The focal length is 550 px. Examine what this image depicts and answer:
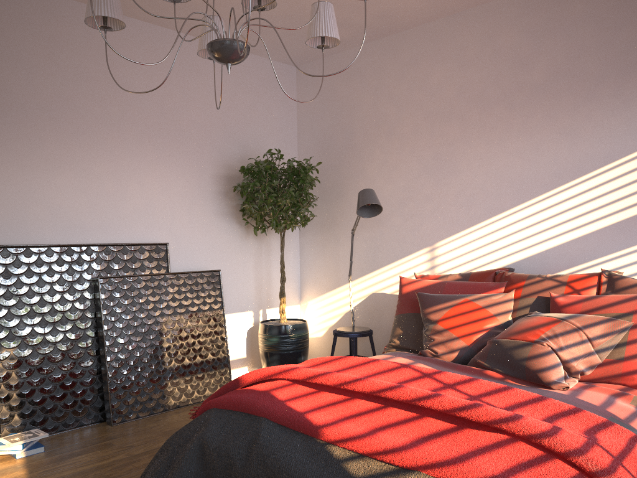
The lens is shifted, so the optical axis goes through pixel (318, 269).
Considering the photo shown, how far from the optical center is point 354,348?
14.5 feet

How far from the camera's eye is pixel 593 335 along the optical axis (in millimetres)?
2739

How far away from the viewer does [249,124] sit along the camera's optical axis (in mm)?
4908

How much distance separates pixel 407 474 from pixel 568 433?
55 centimetres

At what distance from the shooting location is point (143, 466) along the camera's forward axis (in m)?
3.06

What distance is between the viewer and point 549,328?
2.80 metres

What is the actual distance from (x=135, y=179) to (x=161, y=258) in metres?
0.62

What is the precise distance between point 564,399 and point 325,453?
1096 mm

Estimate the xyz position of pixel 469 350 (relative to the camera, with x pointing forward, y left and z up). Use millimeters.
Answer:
(3180, -871, -466)

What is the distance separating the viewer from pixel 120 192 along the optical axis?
406cm

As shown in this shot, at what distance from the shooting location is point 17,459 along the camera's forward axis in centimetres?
319

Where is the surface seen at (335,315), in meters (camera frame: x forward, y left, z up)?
(5.10, -0.16, -0.42)

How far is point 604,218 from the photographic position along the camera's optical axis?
3.47m

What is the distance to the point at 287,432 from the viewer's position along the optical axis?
2293 millimetres

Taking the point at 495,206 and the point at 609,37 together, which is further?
the point at 495,206

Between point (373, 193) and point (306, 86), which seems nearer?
point (373, 193)

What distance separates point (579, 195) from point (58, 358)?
11.7ft

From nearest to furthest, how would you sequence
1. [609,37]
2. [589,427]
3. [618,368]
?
[589,427], [618,368], [609,37]

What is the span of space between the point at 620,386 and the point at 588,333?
0.93 ft

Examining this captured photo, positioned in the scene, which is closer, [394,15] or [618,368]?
[618,368]

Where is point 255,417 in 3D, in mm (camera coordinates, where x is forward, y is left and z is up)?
(2439, 277, -658)

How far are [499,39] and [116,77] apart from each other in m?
2.76

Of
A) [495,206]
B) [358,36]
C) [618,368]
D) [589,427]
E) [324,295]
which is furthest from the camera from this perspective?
[324,295]
